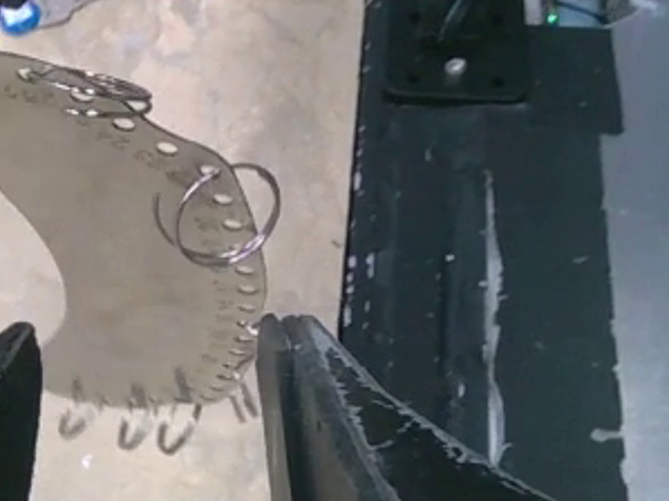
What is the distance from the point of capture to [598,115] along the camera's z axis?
18.62 inches

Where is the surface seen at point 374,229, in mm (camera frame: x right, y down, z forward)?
(17, -10, 446)

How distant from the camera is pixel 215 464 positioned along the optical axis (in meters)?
0.395

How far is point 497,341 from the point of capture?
41.8cm

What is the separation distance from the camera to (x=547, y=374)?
411 mm

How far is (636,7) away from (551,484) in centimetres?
25.4

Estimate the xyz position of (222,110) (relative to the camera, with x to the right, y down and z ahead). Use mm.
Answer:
(-57, -70, 480)

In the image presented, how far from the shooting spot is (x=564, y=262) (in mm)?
436

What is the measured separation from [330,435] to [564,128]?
15.32 inches

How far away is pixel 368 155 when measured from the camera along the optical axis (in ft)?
1.530

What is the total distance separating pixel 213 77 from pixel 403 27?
0.100m

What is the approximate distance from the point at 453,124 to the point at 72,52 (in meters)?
0.202

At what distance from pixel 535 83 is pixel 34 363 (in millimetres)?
391

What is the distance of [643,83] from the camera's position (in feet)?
1.583

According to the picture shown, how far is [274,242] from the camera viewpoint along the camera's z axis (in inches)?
17.51

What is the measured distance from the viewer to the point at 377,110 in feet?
1.571

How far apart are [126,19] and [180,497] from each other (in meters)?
0.259

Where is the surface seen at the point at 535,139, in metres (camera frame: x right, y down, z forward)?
(0.093, -0.053, 0.466)
